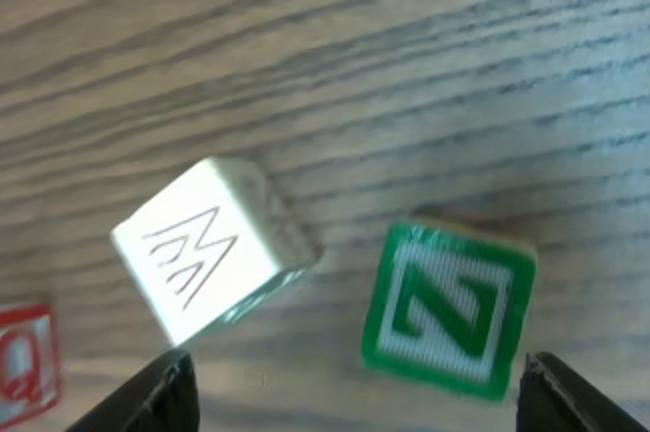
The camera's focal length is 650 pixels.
In a mirror-image copy of this picture, where would the teal-sided cube at [455, 273] be relative to the whitish block at [215, 249]: right or left?
Answer:
Left.
If you read the photo like a line of Hebrew text, does the whitish block at [215, 249] come before or after the middle?
Answer:
After.
